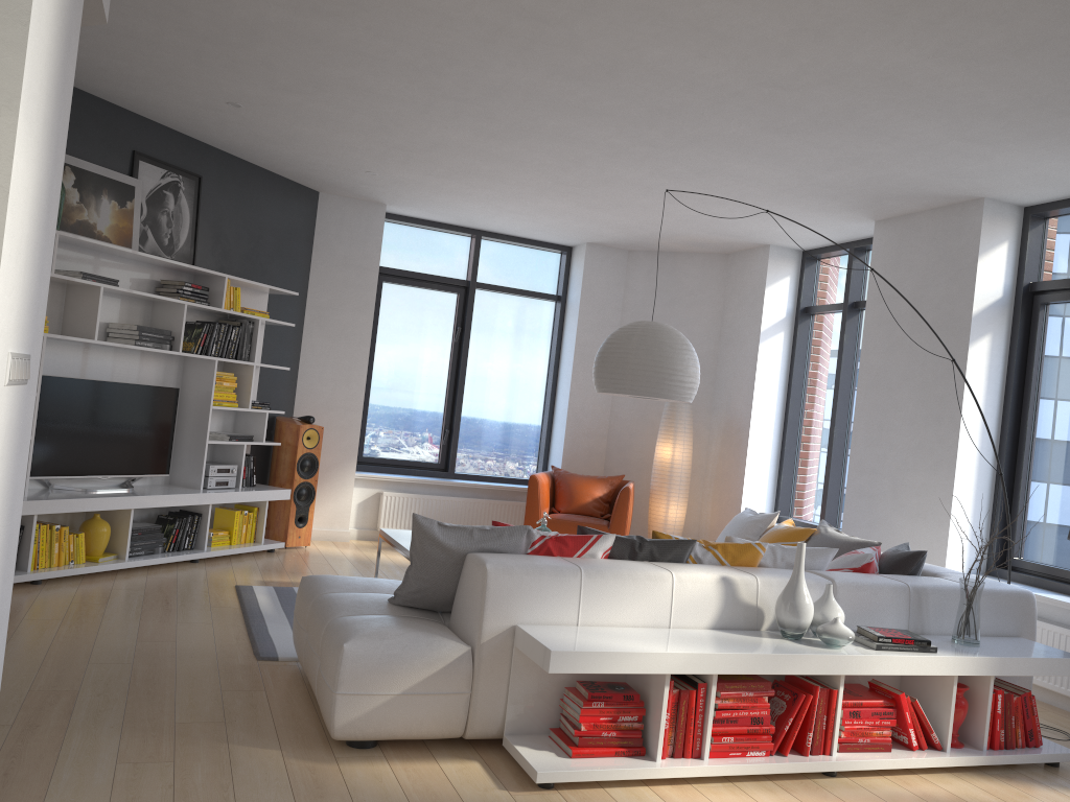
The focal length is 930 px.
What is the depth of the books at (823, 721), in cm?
378.2
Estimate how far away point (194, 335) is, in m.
6.51
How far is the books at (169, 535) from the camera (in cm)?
639.4
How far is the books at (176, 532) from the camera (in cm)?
645.0
